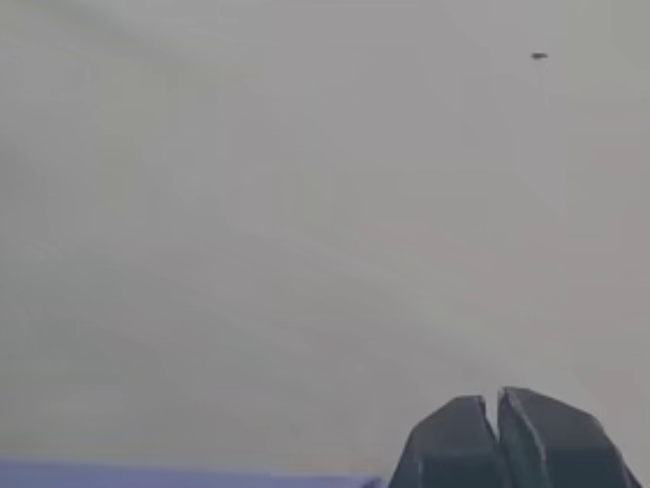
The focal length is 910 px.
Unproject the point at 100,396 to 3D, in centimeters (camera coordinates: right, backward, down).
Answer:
(-2.7, -11.2, 1.9)

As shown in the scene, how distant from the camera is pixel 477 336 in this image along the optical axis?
0.111 metres

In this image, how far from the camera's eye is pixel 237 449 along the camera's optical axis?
0.346 feet

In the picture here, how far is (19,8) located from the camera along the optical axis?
6.90 inches

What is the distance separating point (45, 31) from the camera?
17.0 centimetres

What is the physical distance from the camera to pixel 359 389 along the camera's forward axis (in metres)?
0.109

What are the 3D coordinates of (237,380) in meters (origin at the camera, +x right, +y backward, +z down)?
(-0.011, -0.113, 0.017)

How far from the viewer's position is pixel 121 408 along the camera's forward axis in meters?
0.111

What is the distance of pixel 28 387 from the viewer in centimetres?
11.7

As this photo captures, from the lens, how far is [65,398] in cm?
11.3

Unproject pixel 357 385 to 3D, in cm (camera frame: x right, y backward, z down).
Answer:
(0.4, -11.0, 1.7)

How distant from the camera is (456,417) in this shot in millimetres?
81
